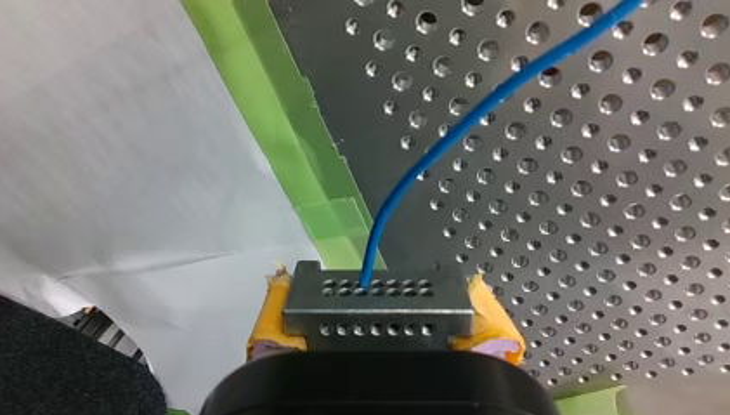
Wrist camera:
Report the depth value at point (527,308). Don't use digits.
Three hundred eleven millimetres.
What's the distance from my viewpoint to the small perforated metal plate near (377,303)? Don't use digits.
One hundred eleven millimetres.
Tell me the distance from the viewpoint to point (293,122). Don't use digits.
Two hundred sixty-eight millimetres.
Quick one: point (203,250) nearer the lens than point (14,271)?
Yes.
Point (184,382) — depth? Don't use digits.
Four hundred ninety-three millimetres.
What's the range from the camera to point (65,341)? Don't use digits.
Four hundred seventy-nine millimetres.
